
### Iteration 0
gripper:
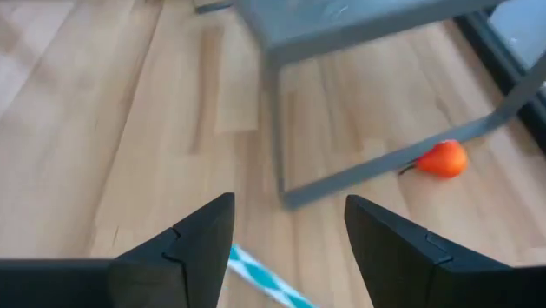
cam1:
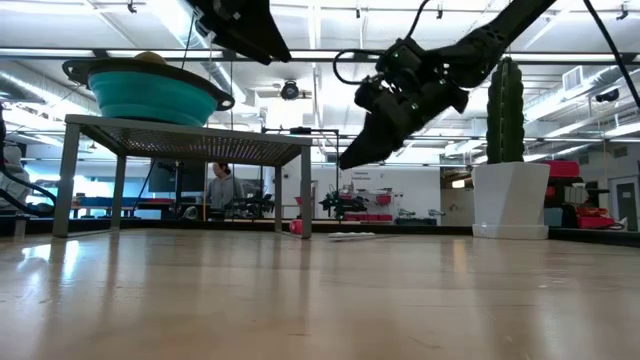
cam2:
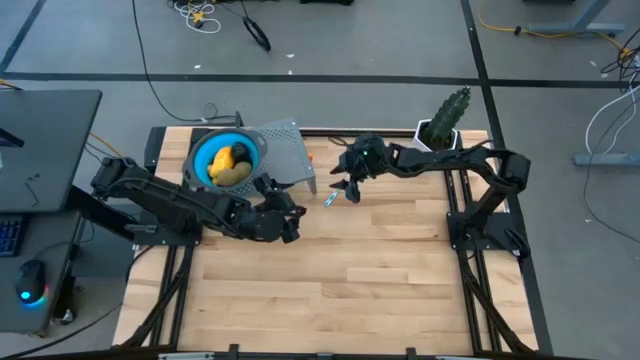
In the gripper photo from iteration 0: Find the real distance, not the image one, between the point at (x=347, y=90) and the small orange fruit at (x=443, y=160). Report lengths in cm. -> Roughly 11.8 cm.
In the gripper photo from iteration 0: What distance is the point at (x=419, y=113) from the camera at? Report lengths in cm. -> Roughly 27.8 cm.

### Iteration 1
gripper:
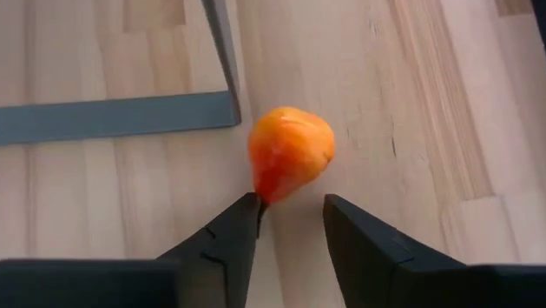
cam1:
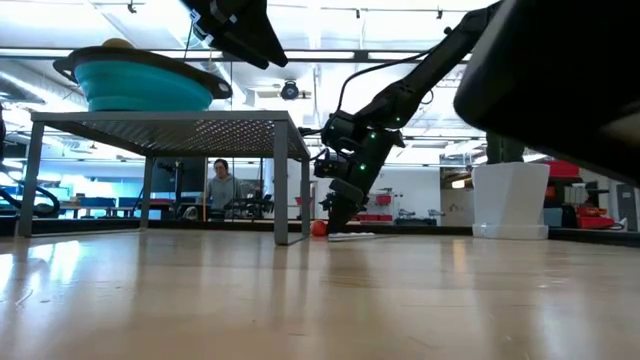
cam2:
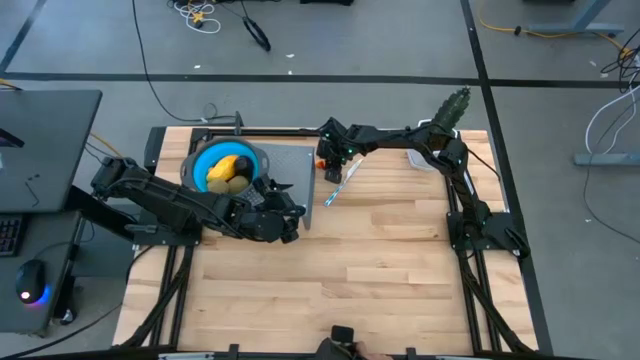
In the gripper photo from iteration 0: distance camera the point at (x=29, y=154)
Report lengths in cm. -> Roughly 26.6 cm.
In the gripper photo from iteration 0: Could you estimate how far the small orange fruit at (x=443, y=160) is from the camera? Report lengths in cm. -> Roughly 22.5 cm.
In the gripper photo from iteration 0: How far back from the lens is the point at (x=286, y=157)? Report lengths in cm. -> Roughly 25.5 cm.
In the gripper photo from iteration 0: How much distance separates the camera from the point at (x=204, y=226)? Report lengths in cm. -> Roughly 7.4 cm.
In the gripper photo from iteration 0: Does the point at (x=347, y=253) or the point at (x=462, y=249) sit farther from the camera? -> The point at (x=347, y=253).
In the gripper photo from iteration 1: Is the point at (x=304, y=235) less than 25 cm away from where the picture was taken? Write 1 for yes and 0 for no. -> 1
